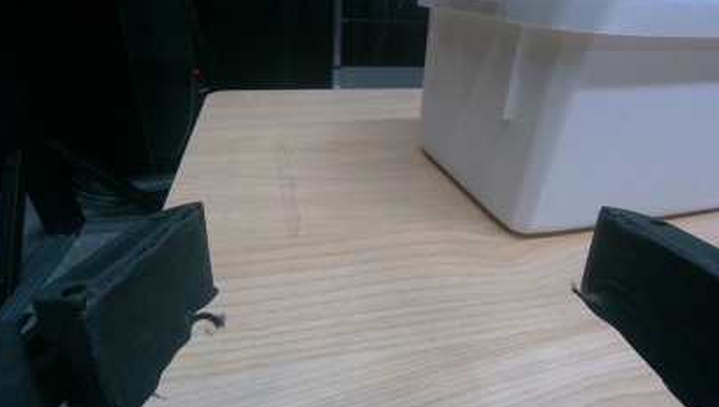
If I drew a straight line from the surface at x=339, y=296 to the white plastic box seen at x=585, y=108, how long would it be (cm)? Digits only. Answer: 15.5
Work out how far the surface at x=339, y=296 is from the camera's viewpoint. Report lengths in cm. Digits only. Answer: 18.6
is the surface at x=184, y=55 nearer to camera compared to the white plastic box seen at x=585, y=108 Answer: No
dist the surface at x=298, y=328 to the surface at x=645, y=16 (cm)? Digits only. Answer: 20.4
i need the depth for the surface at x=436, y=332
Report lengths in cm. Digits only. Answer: 16.9
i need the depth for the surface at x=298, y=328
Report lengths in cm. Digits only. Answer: 16.8
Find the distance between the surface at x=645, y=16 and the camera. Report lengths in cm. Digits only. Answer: 16.5
